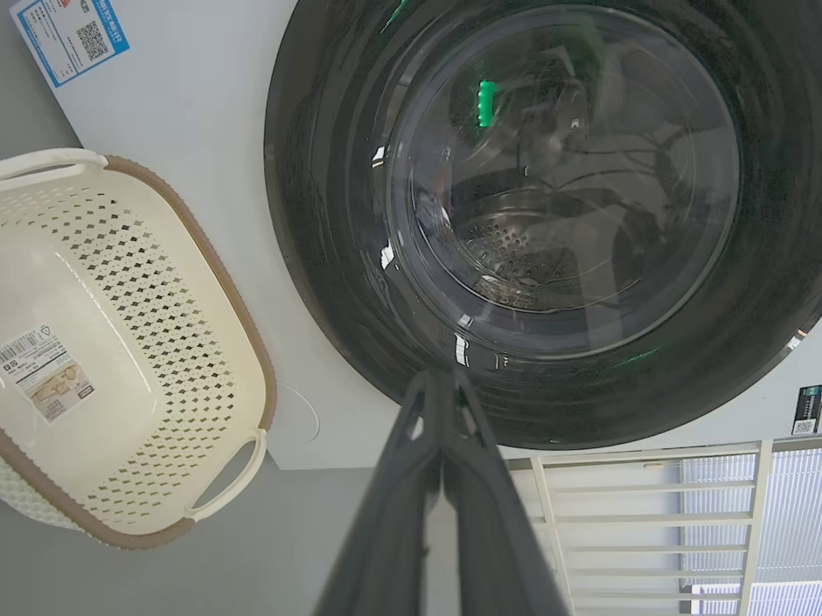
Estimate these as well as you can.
<question>How big is the label sticker near <43, 370> along its longest side?</question>
<answer>3.0 inches</answer>
